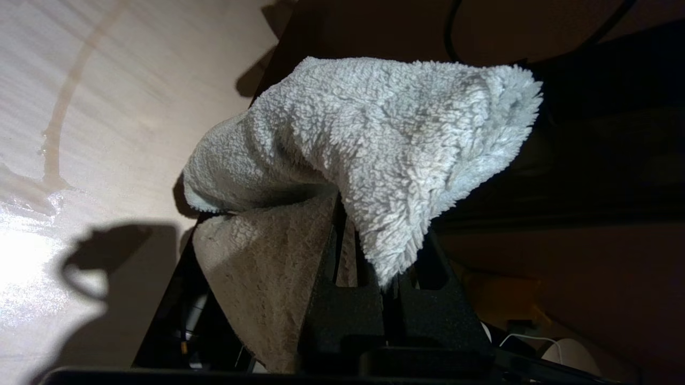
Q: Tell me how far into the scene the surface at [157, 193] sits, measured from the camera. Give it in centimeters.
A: Roughly 33.9 cm from the viewpoint.
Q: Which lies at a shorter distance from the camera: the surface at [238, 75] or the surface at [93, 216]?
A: The surface at [93, 216] is the nearer one.
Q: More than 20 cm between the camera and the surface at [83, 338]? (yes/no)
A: yes
